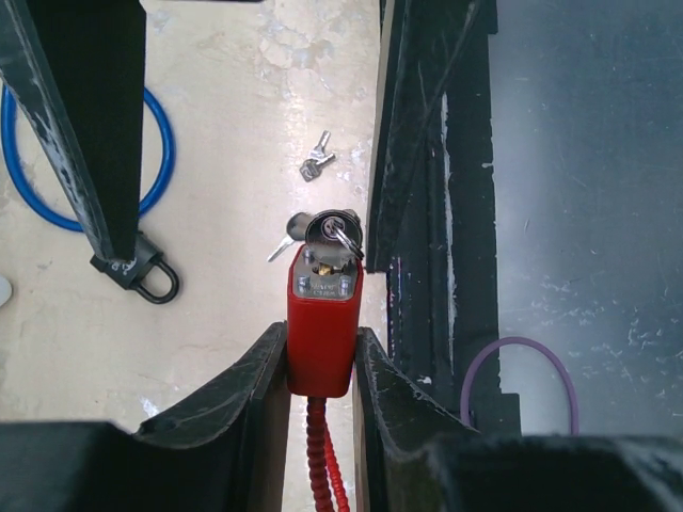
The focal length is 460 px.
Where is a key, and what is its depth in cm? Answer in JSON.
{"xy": [311, 170], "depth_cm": 48.5}
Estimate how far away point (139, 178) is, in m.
0.13
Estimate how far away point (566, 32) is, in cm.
49.0
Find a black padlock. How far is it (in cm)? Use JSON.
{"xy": [149, 253], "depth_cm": 46.5}
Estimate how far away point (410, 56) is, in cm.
8.6
